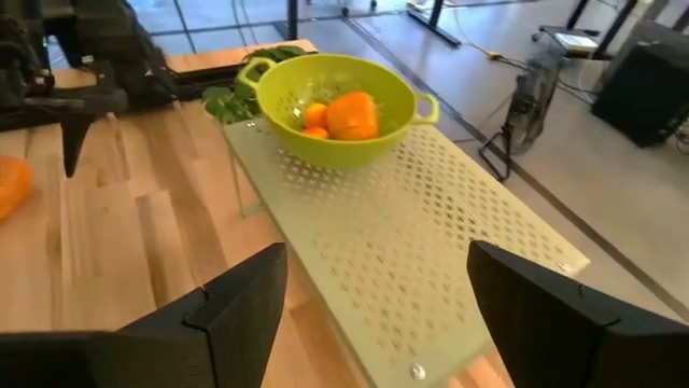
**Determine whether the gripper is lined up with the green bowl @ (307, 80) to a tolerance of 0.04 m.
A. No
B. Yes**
A. No

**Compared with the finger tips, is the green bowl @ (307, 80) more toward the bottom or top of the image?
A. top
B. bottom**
A. top

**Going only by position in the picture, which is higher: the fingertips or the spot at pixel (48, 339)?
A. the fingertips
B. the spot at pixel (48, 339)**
A. the fingertips

